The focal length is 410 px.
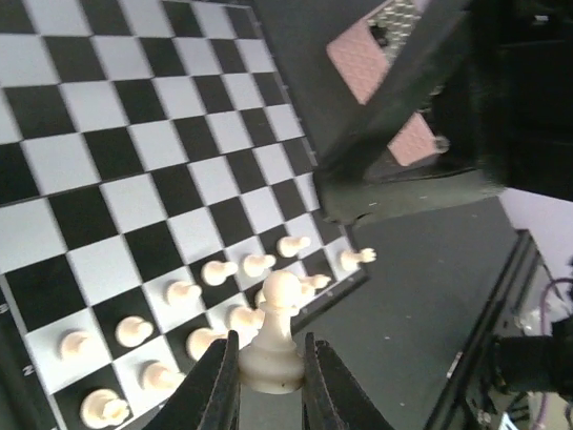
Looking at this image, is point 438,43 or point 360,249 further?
point 360,249

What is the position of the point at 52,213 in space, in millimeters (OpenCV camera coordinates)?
(-125, -1, 214)

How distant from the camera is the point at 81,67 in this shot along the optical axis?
0.815ft

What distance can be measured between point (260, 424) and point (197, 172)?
177 mm

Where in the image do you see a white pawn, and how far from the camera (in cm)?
(277, 332), 8.6 cm

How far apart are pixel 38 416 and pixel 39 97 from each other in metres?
0.168

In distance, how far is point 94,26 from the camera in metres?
0.262

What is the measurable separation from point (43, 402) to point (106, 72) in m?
0.194

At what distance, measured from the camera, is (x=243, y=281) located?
28.3cm

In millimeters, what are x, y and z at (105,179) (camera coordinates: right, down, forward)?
(-107, -21, 239)

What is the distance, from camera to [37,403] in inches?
7.36

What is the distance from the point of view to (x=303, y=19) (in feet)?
1.493

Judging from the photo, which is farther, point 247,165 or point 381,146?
point 247,165

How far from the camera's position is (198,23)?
32.4 centimetres

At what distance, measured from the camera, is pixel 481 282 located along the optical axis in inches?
22.04

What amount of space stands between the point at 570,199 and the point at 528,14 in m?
0.057

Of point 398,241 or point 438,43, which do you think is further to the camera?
point 398,241

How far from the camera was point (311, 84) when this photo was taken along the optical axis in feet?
1.410
